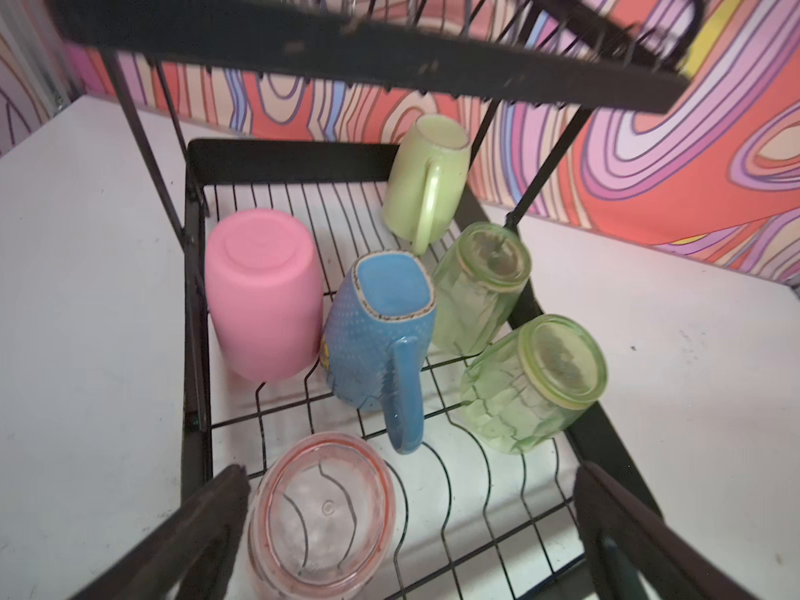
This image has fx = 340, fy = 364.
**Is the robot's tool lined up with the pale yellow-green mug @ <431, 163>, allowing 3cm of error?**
No

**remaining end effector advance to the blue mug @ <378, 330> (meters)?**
About 0.10m along the axis.

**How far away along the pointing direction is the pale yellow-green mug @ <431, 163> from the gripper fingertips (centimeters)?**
Approximately 26cm.

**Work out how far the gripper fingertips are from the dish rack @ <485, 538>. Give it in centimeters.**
Something like 19cm.

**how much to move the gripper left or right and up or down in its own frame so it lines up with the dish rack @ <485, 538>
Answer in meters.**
You'd move 0.06m right and 0.17m down.

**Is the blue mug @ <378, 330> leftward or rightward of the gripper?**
Confirmed: left.

